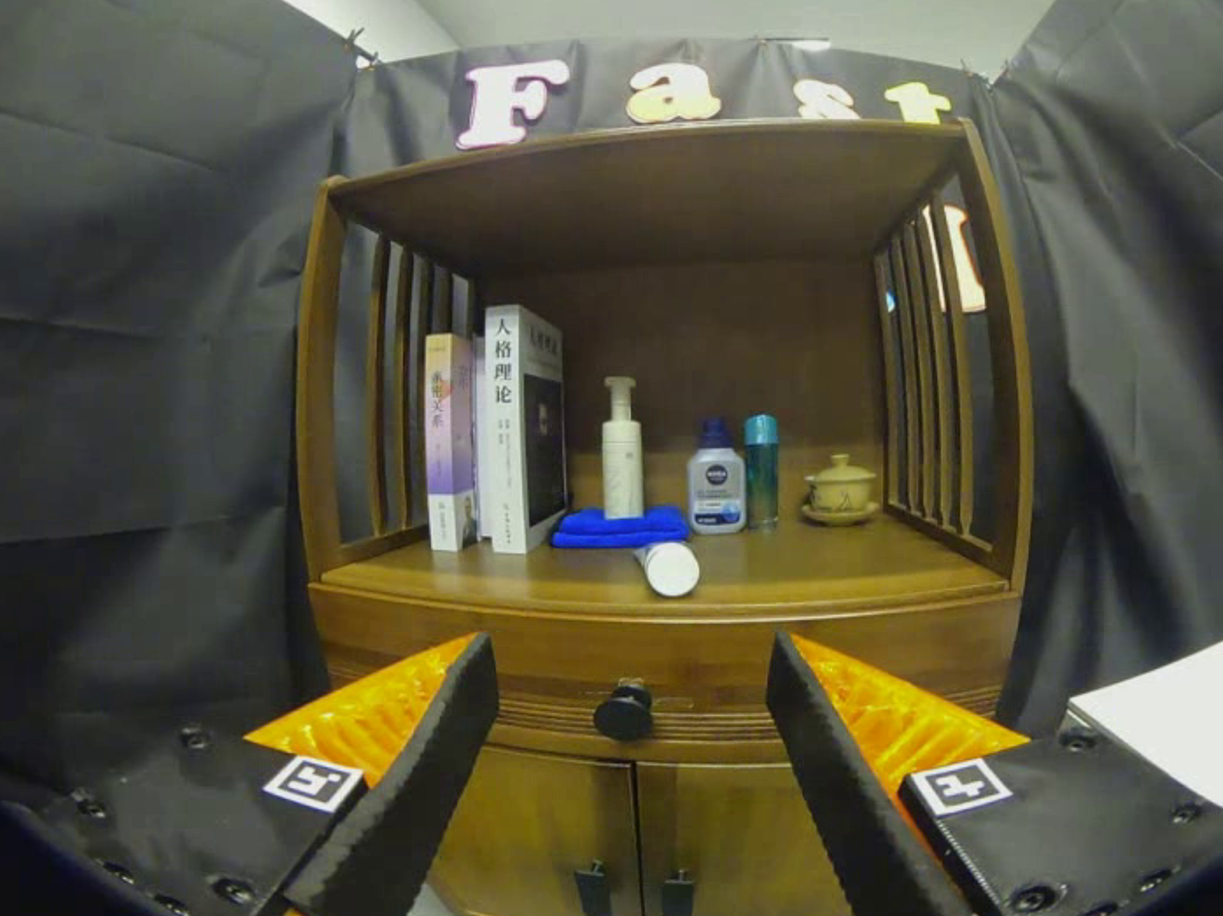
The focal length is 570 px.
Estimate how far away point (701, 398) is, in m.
0.812
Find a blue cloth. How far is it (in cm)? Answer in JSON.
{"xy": [619, 528], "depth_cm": 64.1}
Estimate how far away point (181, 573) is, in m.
0.693
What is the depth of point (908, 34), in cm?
181.0
